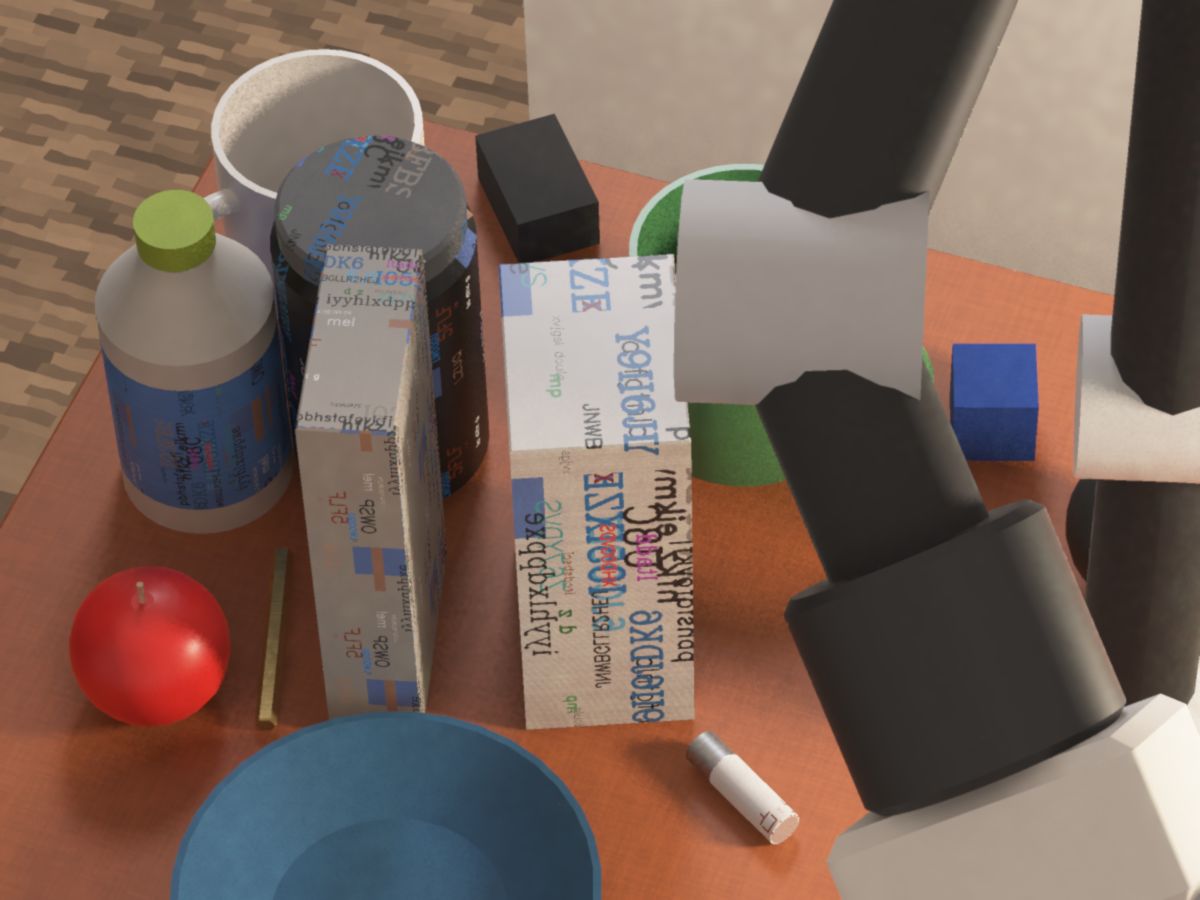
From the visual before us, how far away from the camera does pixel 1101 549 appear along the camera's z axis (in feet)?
5.308

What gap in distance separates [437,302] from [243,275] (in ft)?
0.252

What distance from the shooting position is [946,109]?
3.753ft

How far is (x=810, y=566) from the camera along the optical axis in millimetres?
1776

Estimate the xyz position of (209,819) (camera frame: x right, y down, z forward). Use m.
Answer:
(-0.144, 0.136, 1.678)

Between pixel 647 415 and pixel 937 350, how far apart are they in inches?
10.46

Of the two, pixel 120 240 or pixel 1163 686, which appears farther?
pixel 120 240

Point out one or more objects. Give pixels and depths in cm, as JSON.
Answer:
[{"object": "battery", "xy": [742, 787], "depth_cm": 169.3}, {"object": "box", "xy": [372, 480], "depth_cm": 161.0}]

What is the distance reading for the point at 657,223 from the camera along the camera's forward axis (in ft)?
5.858

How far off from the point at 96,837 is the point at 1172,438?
0.440 meters

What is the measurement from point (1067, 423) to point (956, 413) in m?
0.058

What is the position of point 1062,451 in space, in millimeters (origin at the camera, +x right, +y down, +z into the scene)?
(184, 1, 1810)

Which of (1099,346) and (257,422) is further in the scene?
(257,422)

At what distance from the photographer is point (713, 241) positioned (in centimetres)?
113.3

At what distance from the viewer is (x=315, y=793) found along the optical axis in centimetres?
169.8

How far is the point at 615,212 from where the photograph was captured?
189.7 centimetres

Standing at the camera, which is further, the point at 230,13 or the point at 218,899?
the point at 230,13

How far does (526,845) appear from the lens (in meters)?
1.682
